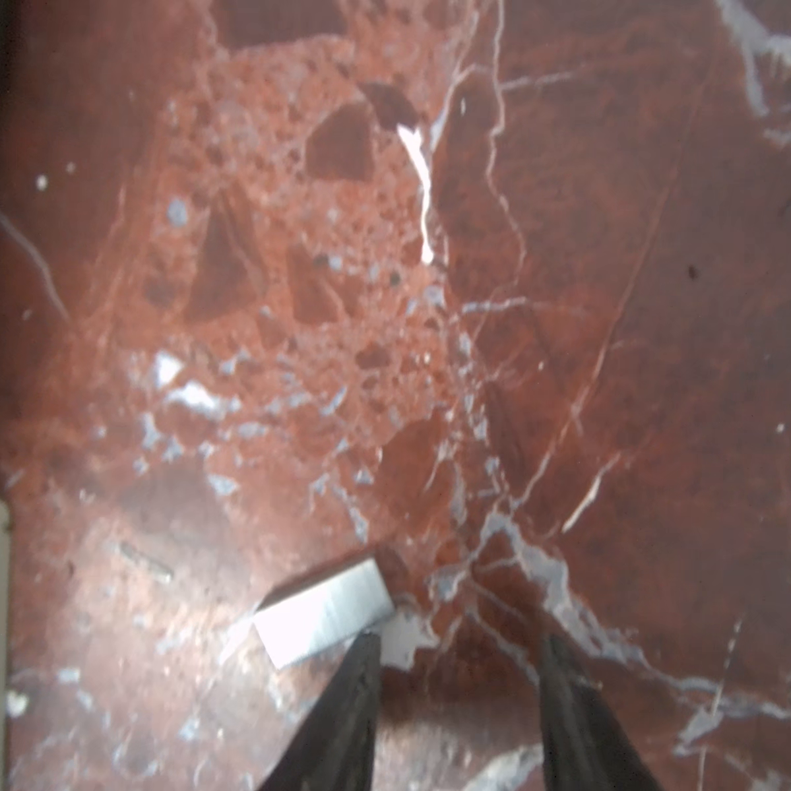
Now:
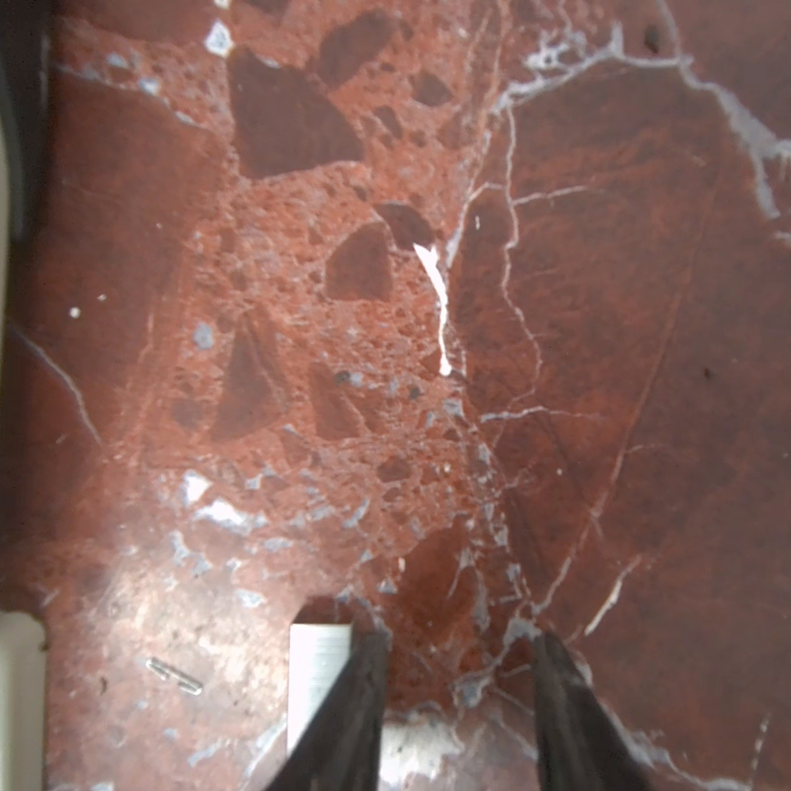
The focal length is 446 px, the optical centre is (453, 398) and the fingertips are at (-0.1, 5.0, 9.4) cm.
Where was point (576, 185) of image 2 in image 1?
[565, 72]
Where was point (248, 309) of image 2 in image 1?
[224, 186]
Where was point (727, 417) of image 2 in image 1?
[711, 317]
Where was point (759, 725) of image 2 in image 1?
[732, 625]
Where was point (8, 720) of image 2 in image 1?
out of view
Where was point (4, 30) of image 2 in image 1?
out of view
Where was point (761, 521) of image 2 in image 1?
[741, 423]
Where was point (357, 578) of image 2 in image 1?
[333, 468]
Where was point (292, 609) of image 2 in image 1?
[266, 498]
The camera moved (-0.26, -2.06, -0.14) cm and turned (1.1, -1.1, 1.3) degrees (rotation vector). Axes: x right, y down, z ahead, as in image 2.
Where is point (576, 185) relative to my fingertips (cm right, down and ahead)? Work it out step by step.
Match in image 1: (565, 72)
Lens distortion: small
Without the rotation = (565, 72) rotated by (-1.1, 1.1, -1.3) degrees = (565, 81)
Disparity in y = 81 - 185 = -104 px
Pixels from centre = 81 - 398 = -317 px
Depth = (focal length · move down - pixels from centre · move ahead) / disparity = (446 · (-2.06) - (-317) · (-0.14)) / (-104) = (-918.76 - 44.38) / (-104) = -963.14 / (-104) = 9.3 cm
Right of the camera ≈ 2.6 cm
Down from the camera ≈ -4.2 cm
Offset = (right, down, depth) - fingertips = (2.6, -4.2, 9.3) - (-0.1, 5.0, 9.4) = (2.7, -9.2, -0.1) cm
Between the fingers? no
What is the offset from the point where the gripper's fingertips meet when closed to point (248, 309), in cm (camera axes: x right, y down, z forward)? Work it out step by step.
Match in image 1: (224, 186)
Lens distortion: small
Without the rotation = (224, 186) rotated by (-1.1, 1.1, -1.3) degrees = (232, 203)
Disparity in y = 203 - 309 = -106 px
Pixels from centre = 203 - 398 = -195 px
Depth = (focal length · move down - pixels from centre · move ahead) / disparity = (446 · (-2.06) - (-195) · (-0.14)) / (-106) = (-918.76 - 27.3) / (-106) = -946.06 / (-106) = 8.9 cm
Right of the camera = (x - centre x) · depth / focal length = (248 - 453) · 8.9 / 446 = -4.1 cm
Down from the camera = (y - centre y) · depth / focal length = (309 - 398) · 8.9 / 446 = -1.8 cm
Offset = (right, down, depth) - fingertips = (-4.1, -1.8, 8.9) - (-0.1, 5.0, 9.4) = (-4.0, -6.8, -0.5) cm
Between the fingers? no
